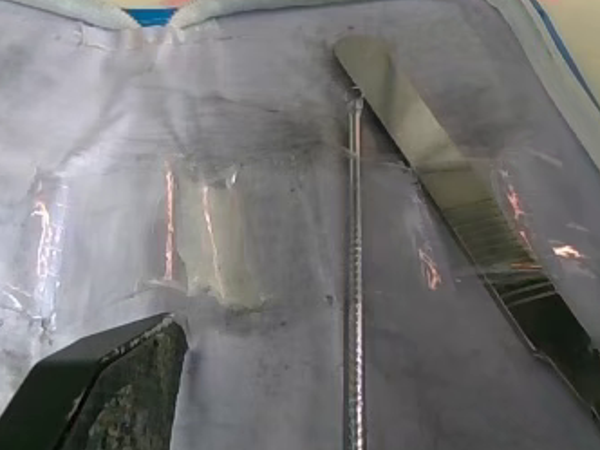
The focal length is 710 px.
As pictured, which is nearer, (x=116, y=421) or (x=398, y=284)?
(x=116, y=421)

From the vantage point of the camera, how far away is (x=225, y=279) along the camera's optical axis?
10.9cm

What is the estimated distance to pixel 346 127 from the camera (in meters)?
0.13

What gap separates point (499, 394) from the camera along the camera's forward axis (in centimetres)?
9.5

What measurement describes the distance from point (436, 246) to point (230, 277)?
0.107 ft

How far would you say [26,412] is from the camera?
0.226ft

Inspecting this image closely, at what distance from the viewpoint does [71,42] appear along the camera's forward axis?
0.15m

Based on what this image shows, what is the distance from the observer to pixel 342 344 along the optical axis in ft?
0.33

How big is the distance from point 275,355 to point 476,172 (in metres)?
0.05

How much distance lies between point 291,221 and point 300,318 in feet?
0.06

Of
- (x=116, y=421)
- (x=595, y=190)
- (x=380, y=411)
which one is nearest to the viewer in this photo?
(x=116, y=421)

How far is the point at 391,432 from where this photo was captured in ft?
0.30

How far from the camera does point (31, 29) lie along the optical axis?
152mm

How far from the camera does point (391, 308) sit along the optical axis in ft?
0.35

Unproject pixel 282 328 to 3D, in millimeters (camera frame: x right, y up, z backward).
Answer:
(-2, -15, -103)

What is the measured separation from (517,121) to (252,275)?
0.06 metres

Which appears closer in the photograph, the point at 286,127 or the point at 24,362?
the point at 24,362

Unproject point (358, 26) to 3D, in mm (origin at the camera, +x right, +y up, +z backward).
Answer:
(13, 43, -157)

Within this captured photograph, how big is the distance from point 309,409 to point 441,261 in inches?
1.28

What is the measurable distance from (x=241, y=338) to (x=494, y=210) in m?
0.05

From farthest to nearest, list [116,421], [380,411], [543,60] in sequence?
[543,60]
[380,411]
[116,421]

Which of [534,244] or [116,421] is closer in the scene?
[116,421]

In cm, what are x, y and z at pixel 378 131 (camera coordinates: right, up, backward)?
(1.5, 1.7, -13.2)
